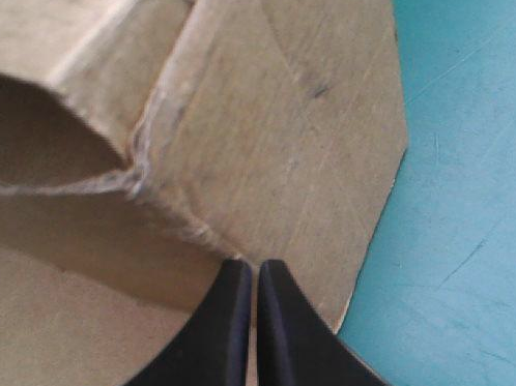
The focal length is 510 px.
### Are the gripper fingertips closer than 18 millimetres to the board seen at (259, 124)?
Nope

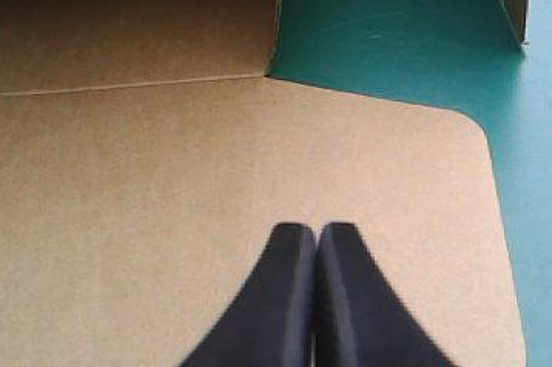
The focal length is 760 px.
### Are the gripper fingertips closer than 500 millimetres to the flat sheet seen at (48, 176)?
Yep

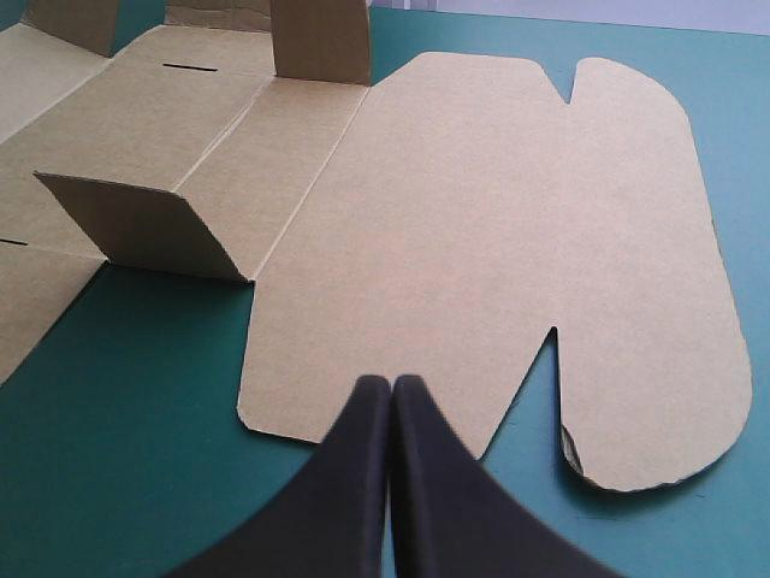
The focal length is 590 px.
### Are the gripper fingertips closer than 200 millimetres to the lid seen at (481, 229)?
Nope

